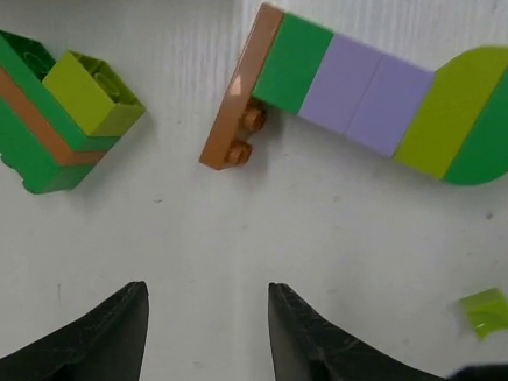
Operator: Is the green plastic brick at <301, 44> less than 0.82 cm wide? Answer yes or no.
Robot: No
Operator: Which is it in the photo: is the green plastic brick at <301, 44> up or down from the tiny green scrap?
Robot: Up
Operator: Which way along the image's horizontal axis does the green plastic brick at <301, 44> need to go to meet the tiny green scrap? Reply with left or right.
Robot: Right
